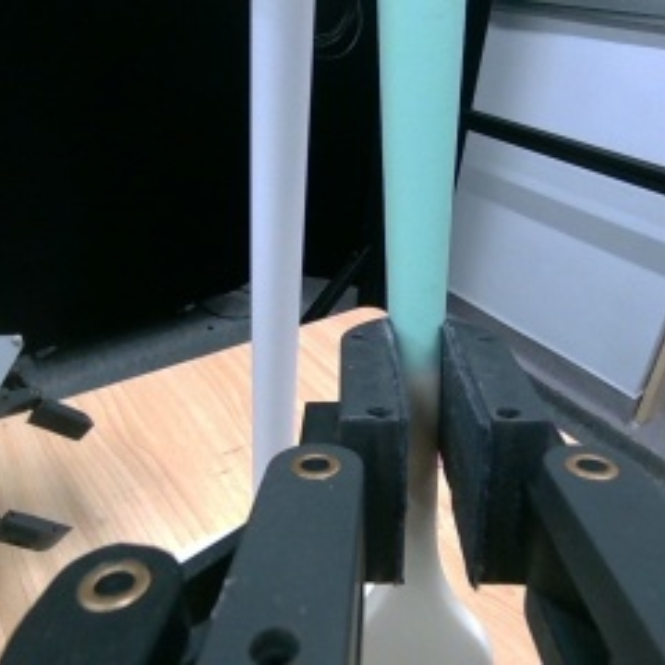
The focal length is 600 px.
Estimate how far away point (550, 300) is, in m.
1.642
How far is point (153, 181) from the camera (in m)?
1.506
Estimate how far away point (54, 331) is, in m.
1.525
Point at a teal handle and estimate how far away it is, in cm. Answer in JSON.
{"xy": [422, 151], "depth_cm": 8.2}
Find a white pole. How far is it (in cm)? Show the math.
Pixel: (281, 209)
Endpoints: (250, 246), (303, 246)
Apparent size = 303 − 250 = 53 px
Real size ≈ 1.9 cm
Distance from the camera = focal length × real size / apparent size = 600 × 1.9 / 53 = 21.5 cm
